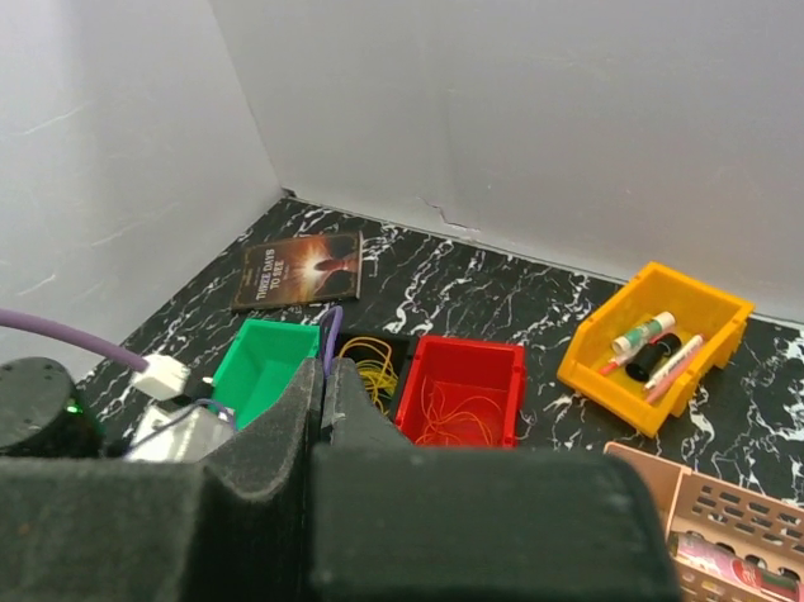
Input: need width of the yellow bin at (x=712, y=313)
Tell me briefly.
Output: Somewhere near 4.9 in.
